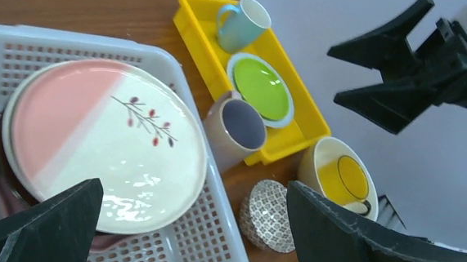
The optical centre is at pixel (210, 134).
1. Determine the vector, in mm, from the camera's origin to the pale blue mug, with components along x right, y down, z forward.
(65, -228, 645)
